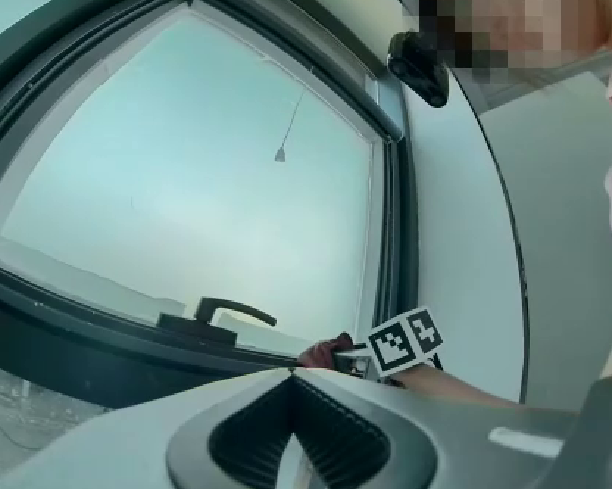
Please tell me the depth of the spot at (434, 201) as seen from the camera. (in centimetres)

62.0cm

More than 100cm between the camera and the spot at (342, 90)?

no

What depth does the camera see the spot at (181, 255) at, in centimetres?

31.8cm

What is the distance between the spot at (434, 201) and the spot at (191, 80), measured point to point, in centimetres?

69.5cm

